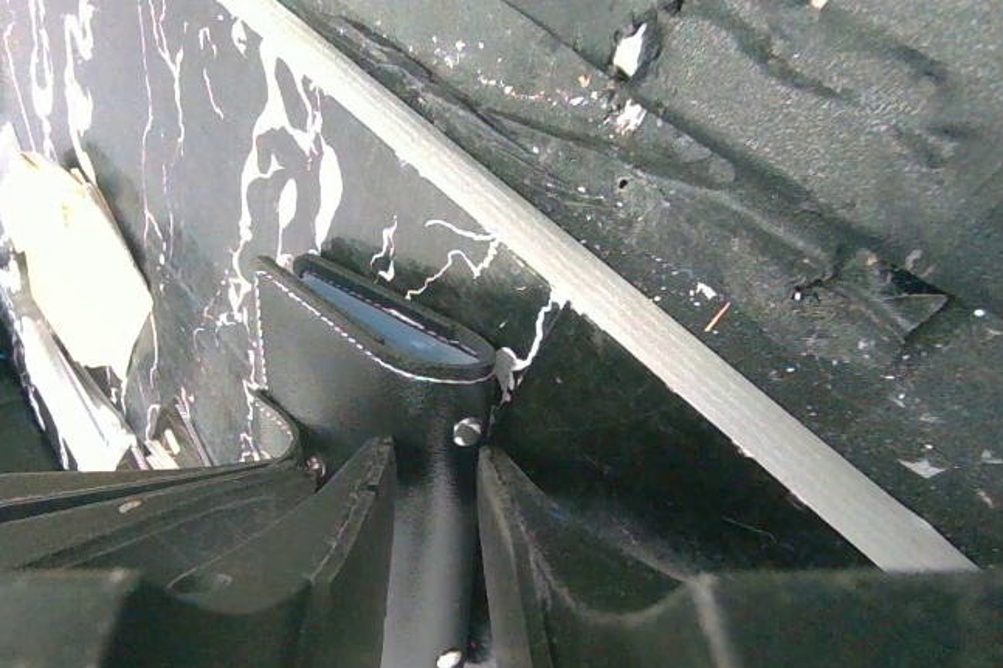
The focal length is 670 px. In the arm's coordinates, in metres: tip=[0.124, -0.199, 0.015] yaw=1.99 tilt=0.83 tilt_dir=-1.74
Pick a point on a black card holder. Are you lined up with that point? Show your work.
Black card holder: pixel (374, 371)
Going straight down, the gripper lands at: (436, 457)
Error right in the image: about -0.012 m
Error up in the image: about 0.020 m
Image right, in the arm's axes = (cos(yaw), sin(yaw)) = (cos(1.99), sin(1.99)) = (-0.407, 0.913)
Image up, in the arm's axes = (-sin(yaw), cos(yaw)) = (-0.913, -0.407)
Move = error right * image right + error up * image up = -0.012 * (-0.407, 0.913) + 0.020 * (-0.913, -0.407) = (-0.013, -0.019) m
Target = tip + move = (0.124, -0.199) + (-0.013, -0.019) = (0.111, -0.218) m
Distance to move = sqrt((-0.013)^2 + (-0.019)^2) = 0.023 m
Lined up (within 0.02 m)? 0.023 >= 0.02, so no
